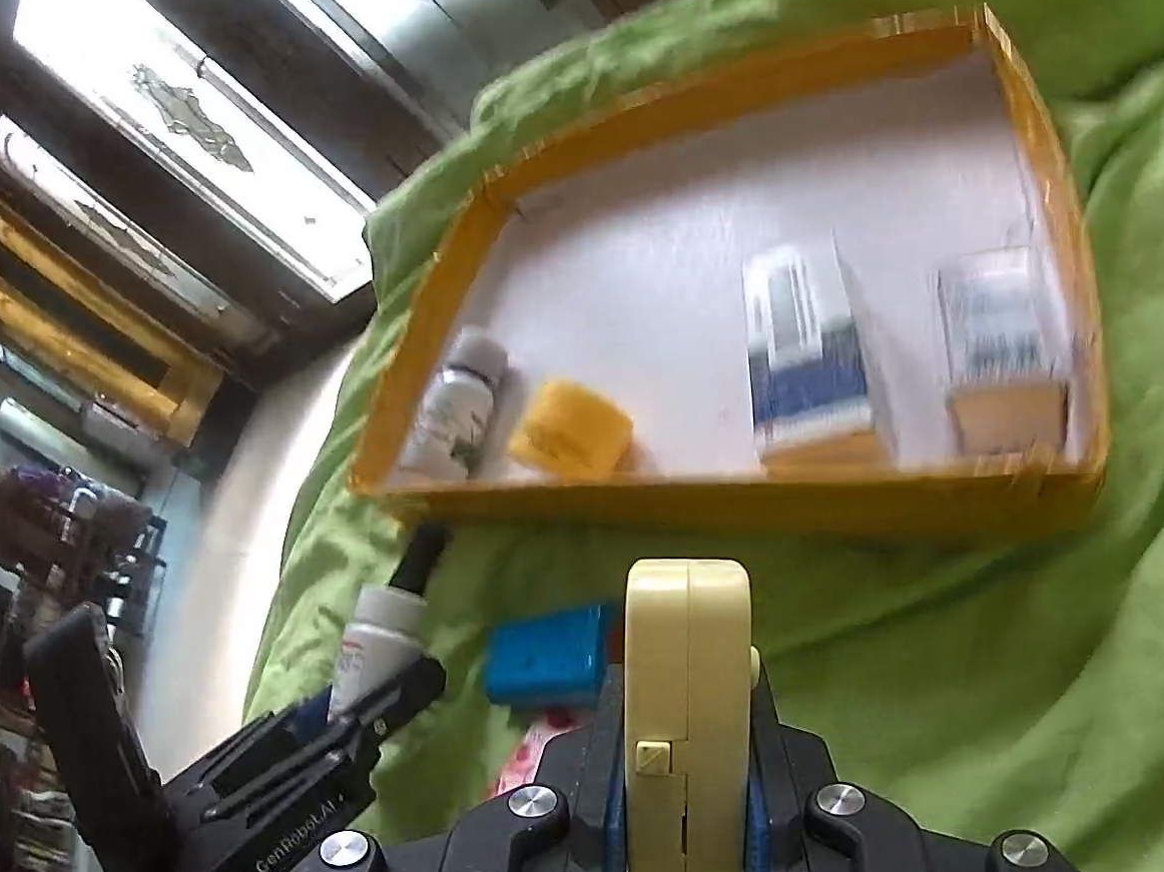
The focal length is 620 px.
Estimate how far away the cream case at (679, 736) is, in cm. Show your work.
Physical size ≈ 1.8 cm
Edge pixels: (625, 736), (749, 736)
Apparent size = 749 - 625 = 124 px
Distance from the camera = focal length · physical size / apparent size = 620 · 1.8 / 124 = 9.0 cm
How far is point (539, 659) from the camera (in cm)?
21.3
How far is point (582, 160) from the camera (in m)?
0.317
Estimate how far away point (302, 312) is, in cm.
171.8
